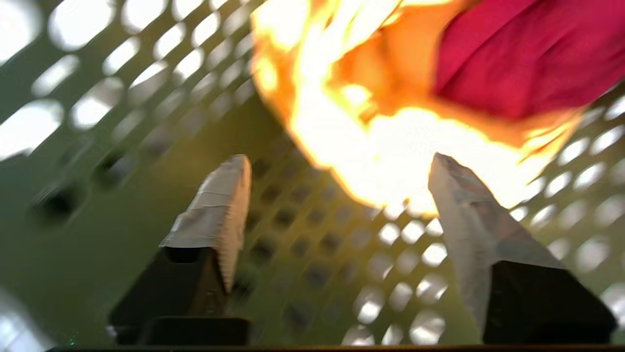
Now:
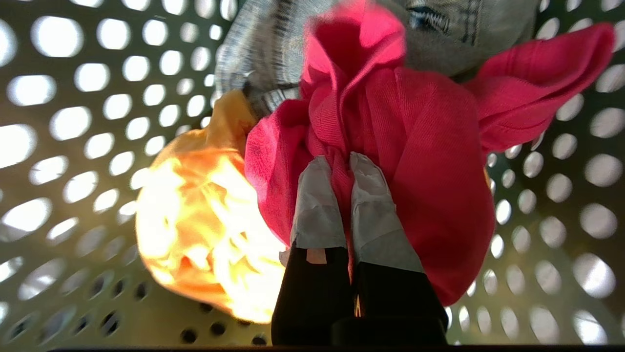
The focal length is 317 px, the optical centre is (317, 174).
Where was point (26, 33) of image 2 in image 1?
out of view
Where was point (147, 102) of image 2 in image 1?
out of view
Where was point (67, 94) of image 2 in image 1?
out of view
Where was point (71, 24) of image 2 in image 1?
out of view
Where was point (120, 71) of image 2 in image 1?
out of view
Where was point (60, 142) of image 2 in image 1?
out of view
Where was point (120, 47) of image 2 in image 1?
out of view
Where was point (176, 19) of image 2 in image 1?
out of view
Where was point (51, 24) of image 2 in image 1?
out of view
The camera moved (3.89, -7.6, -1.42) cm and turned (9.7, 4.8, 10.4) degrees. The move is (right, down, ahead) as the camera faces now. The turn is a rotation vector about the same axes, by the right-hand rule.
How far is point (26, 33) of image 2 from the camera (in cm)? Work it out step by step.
Same point in image 1: out of view, so can't triangulate
Depth by eye ≈ 13.6 cm
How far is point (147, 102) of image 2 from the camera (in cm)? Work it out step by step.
Same point in image 1: out of view, so can't triangulate
Depth by eye ≈ 21.8 cm
